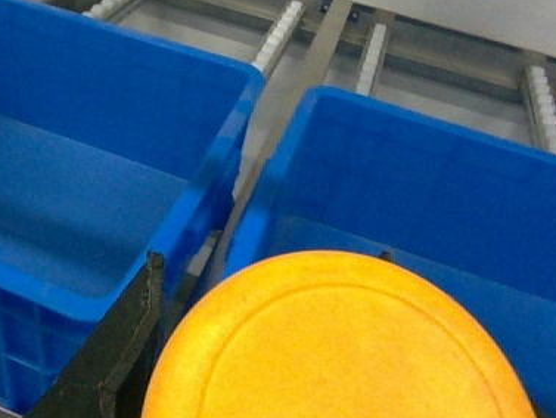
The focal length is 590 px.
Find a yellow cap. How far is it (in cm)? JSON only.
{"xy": [325, 371], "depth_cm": 6.2}
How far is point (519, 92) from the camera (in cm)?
107.1
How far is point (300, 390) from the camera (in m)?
0.06
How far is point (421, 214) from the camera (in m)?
0.58
